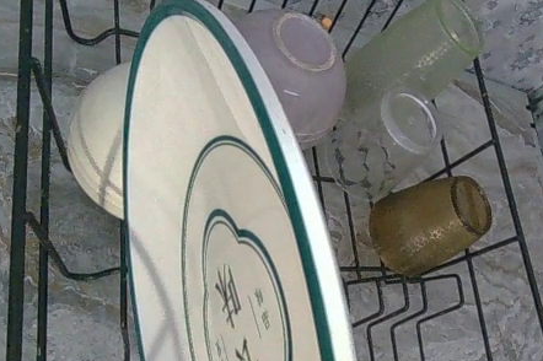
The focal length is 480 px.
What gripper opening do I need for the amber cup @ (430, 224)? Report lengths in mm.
Something like 66 mm.
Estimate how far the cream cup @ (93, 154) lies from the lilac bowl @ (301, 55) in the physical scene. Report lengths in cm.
Around 15.9 cm, point to point.
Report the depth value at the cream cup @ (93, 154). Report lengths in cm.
The camera is 27.9 cm from the cream cup @ (93, 154).
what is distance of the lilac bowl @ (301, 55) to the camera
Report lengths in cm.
Looks like 34.8 cm.
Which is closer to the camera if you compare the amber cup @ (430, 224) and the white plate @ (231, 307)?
The white plate sits closer.
